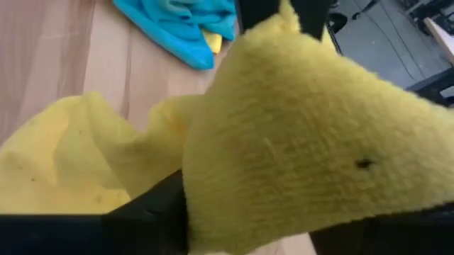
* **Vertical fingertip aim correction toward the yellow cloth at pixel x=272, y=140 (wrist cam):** Up
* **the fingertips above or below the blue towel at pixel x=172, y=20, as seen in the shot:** Below
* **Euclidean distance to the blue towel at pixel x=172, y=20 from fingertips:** 29 centimeters
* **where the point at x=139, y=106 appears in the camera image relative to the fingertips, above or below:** Above
